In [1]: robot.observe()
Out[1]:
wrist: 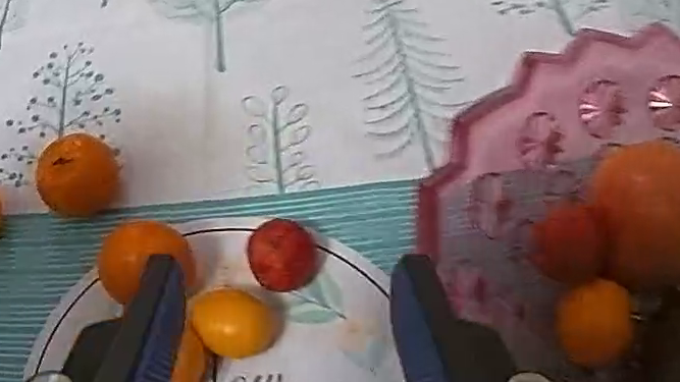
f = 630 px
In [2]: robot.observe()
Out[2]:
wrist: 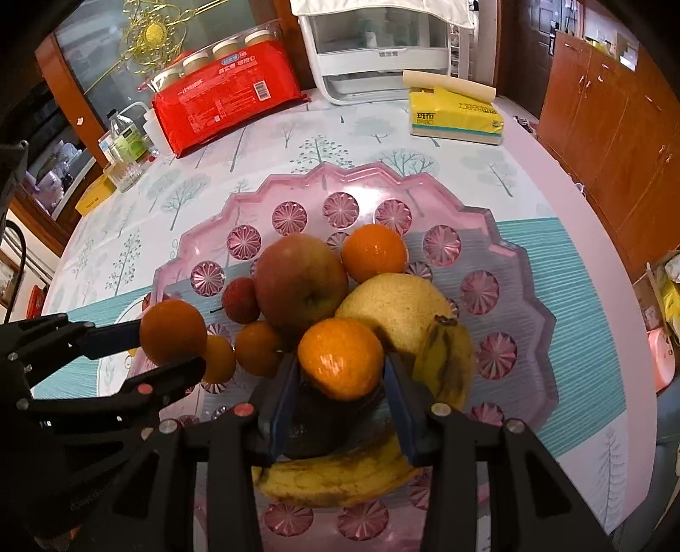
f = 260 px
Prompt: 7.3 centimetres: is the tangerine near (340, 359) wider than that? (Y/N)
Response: N

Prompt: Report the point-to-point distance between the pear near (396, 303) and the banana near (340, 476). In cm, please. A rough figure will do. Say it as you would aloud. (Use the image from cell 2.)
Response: nine centimetres

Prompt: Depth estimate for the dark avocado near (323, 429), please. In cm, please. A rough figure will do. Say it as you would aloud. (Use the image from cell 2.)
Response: twelve centimetres

